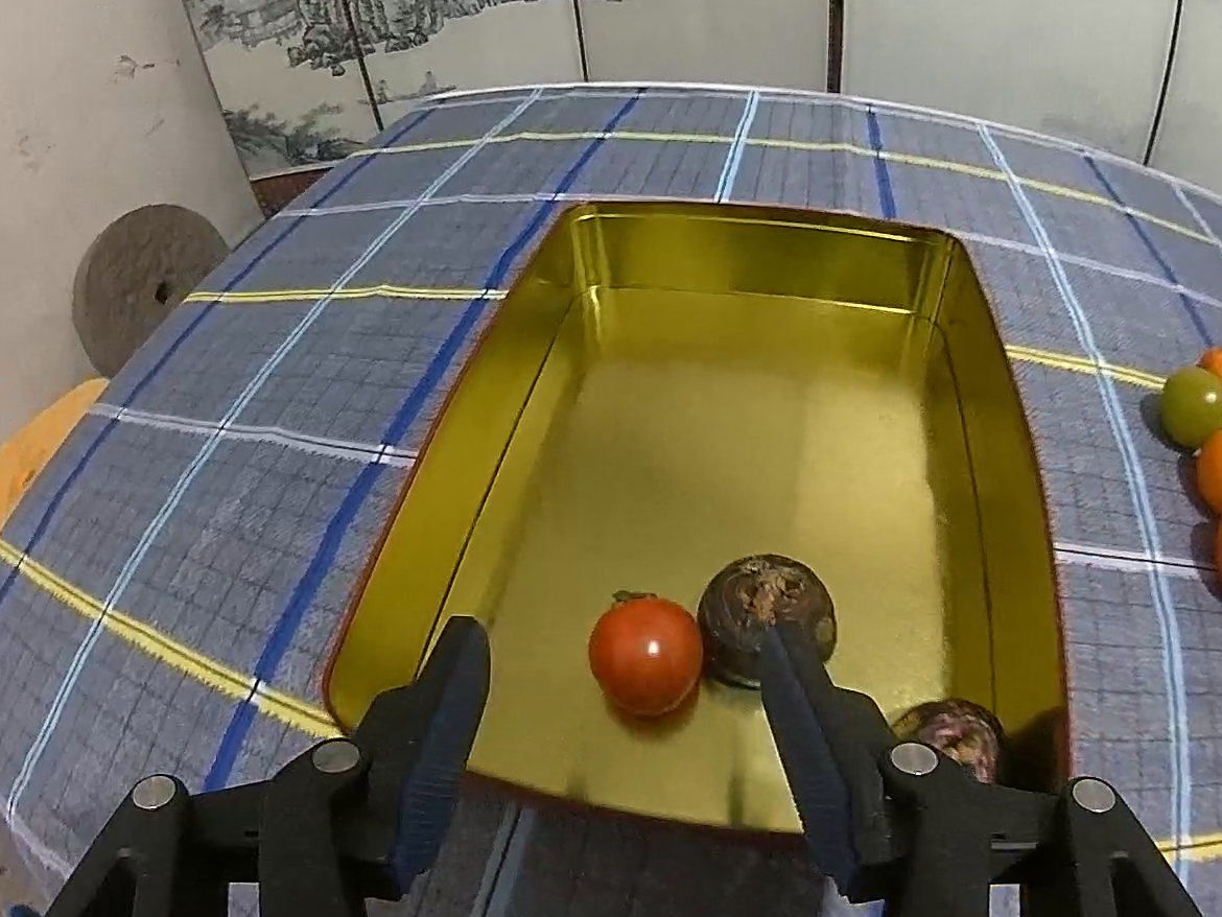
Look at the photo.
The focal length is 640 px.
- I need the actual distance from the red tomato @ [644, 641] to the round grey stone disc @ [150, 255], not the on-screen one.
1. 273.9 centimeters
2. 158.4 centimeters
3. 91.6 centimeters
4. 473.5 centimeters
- 2. 158.4 centimeters
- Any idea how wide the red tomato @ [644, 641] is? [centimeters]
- 3.0 centimeters
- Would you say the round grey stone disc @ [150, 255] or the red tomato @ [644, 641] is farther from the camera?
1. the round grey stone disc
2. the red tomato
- 1. the round grey stone disc
